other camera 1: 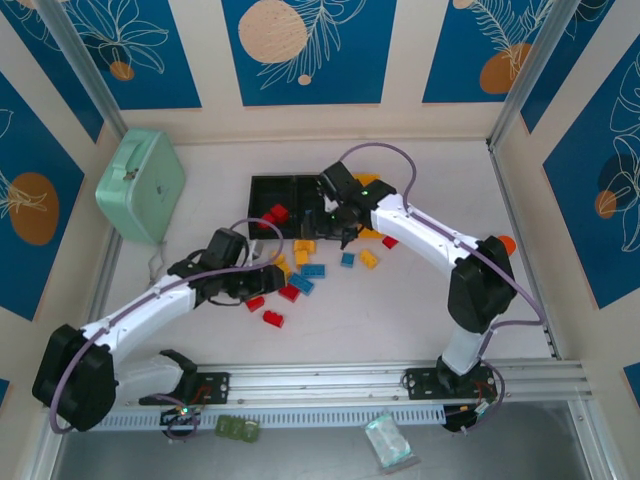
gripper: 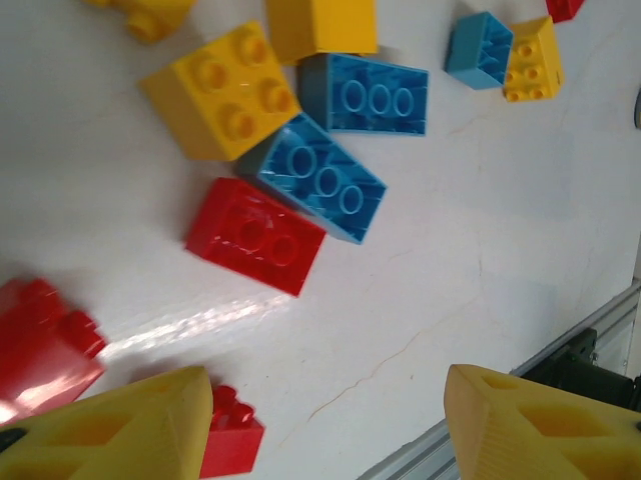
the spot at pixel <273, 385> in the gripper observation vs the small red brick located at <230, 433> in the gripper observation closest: the small red brick located at <230, 433> in the gripper observation
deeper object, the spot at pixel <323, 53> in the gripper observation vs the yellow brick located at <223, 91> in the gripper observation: the spot at pixel <323, 53> in the gripper observation
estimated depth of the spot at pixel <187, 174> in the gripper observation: 15.2 centimeters
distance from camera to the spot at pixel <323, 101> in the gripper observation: 16.1 centimeters
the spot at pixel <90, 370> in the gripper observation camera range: 11.3 centimeters
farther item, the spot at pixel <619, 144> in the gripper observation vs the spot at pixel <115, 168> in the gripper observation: the spot at pixel <619, 144> in the gripper observation
